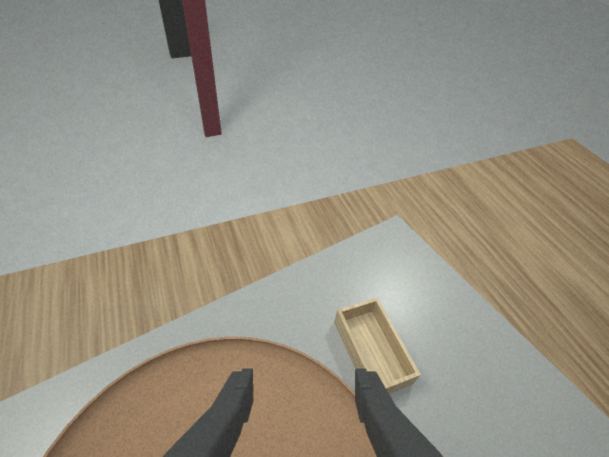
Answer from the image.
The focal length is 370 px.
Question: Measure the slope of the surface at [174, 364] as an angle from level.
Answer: 29°

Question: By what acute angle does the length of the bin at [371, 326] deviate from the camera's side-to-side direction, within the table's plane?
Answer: 70°

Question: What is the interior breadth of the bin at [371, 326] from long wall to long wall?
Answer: 31 mm

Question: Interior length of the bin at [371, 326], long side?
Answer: 60 mm

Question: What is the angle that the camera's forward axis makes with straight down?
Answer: 41°

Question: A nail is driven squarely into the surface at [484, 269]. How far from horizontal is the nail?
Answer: 90°

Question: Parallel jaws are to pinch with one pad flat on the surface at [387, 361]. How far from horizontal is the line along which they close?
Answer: 90°

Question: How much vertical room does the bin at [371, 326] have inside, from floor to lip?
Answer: 18 mm

